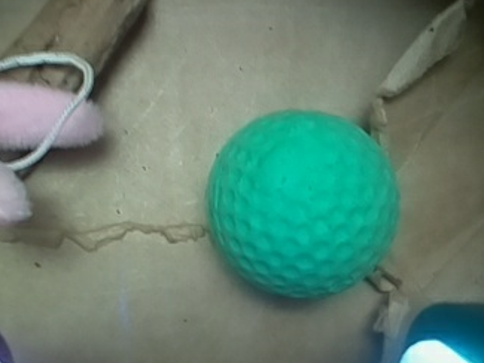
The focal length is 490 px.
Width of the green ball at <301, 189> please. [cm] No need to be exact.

4

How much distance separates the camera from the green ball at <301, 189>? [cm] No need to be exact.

9

